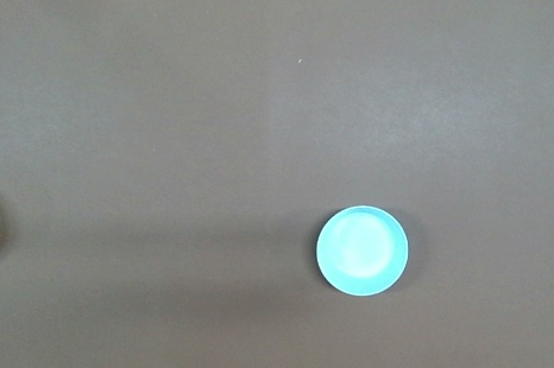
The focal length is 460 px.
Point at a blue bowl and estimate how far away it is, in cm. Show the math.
Pixel: (362, 248)
Edge pixels: (316, 250), (407, 250)
Apparent size = 407 - 316 = 91 px
True size: about 12.0 cm
Depth = focal length * true size / apparent size = 460 * 12.0 / 91 = 60.7 cm
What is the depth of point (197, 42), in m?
0.60
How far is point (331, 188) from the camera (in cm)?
62.7
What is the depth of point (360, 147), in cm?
61.8
